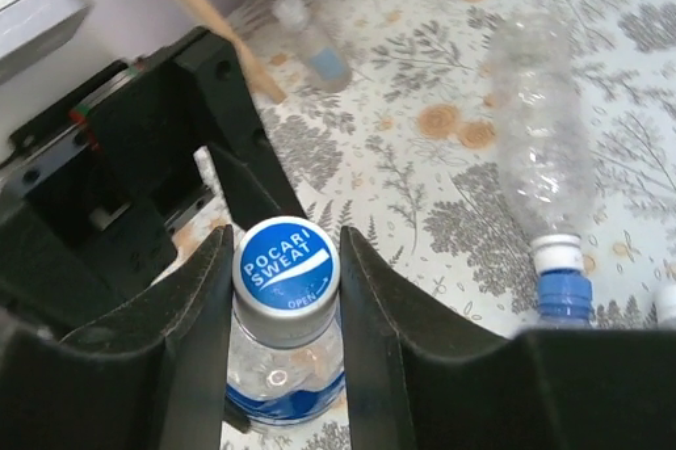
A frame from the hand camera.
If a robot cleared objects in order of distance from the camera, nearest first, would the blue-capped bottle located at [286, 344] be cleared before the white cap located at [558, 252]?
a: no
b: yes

b

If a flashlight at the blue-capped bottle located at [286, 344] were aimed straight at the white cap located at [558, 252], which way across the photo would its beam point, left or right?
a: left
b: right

b

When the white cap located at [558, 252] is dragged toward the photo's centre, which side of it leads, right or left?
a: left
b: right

a

